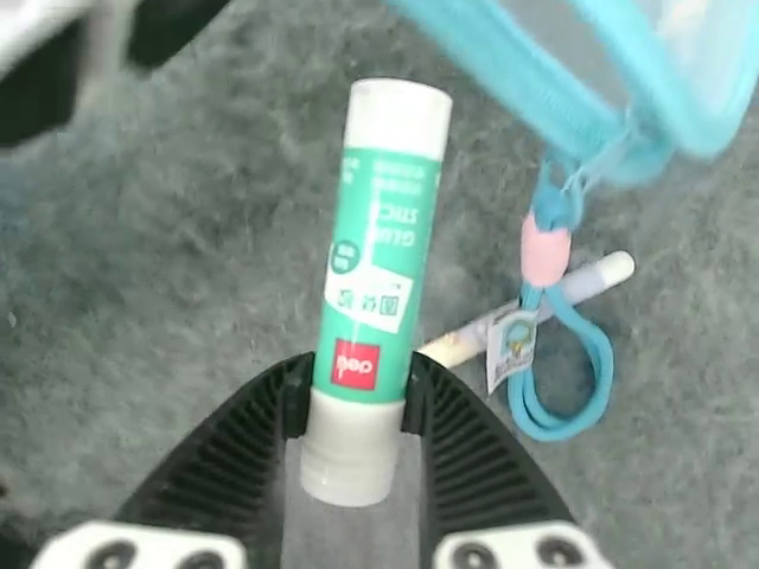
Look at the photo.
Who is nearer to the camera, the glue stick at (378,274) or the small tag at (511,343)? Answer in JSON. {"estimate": "glue stick"}
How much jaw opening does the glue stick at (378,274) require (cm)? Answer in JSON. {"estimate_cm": 2.1}
